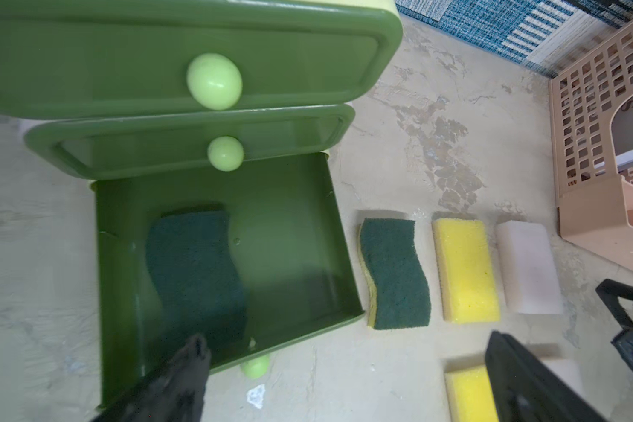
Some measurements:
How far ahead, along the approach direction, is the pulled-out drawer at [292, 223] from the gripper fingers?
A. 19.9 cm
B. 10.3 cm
A.
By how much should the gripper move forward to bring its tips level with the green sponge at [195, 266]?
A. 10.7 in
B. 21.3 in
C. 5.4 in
C.
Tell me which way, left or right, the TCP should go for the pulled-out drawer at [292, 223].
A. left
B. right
A.
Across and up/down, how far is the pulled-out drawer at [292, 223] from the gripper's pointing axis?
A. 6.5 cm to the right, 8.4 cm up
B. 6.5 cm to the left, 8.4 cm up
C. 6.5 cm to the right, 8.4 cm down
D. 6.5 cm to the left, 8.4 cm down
D.
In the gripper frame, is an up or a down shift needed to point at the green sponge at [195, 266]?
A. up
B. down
B.
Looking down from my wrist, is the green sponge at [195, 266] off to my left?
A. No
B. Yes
B.
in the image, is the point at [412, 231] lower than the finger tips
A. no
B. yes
A.
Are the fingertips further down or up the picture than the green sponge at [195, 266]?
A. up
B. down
B.
